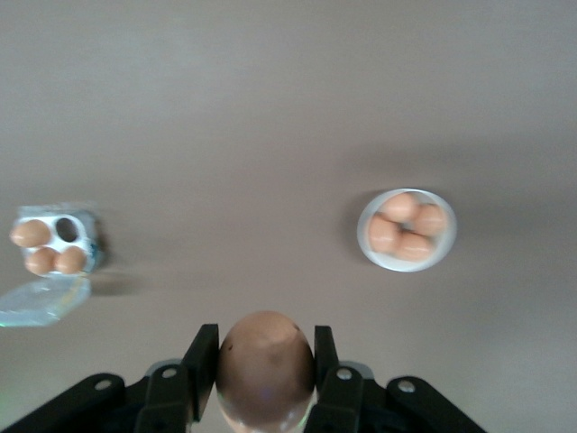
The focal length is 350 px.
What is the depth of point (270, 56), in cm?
45.2
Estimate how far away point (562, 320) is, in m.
0.551
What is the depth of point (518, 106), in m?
0.451
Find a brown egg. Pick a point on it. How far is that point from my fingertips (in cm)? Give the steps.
Where the fingertips would meet: at (267, 345), depth: about 16.4 cm
Brown egg: at (31, 234), depth: about 50.9 cm
Ahead = object depth - fingertip depth = 50.9 - 16.4 = 34.5 cm
Right of the fingertips: about -37.2 cm
Down from the fingertips: about -3.6 cm
Distance = sqrt(ahead^2 + right^2 + down^2) = sqrt(34.5^2 + (-37.2)^2 + (-3.6)^2) = 50.9 cm
